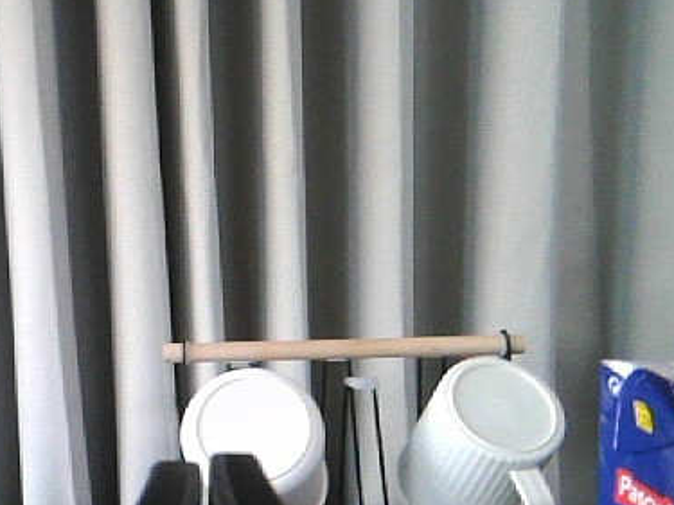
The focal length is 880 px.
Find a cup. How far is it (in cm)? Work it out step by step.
Pixel: (489, 430)
Endpoints: (422, 416), (548, 488)
Size in the image = √((548 − 422)² + (488 − 416)²) = 145 px
True size ≈ 8.3 cm
Depth = focal length × true size / size in the image = 880 × 8.3 / 145 = 50.4 cm
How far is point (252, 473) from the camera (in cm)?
10.8
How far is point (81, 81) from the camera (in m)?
0.732
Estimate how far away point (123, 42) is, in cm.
67.8
